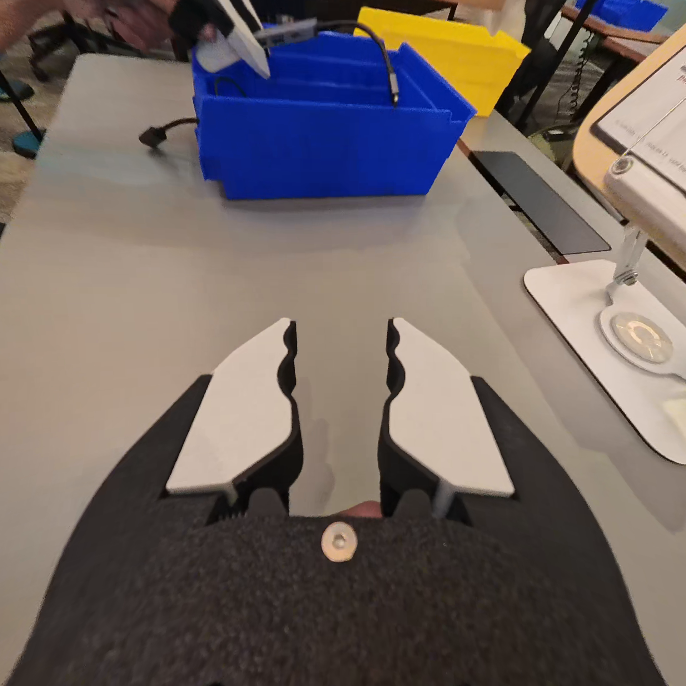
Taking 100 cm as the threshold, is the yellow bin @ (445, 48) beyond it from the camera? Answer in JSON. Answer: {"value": false}
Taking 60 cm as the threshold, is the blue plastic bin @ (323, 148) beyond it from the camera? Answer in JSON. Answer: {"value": false}
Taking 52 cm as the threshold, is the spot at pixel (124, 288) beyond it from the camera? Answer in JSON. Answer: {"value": false}
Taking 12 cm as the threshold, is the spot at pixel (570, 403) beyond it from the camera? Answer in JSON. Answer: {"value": true}
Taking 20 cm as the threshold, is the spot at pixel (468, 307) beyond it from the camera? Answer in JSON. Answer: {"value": true}
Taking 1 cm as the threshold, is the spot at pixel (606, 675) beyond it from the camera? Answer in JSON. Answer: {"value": true}
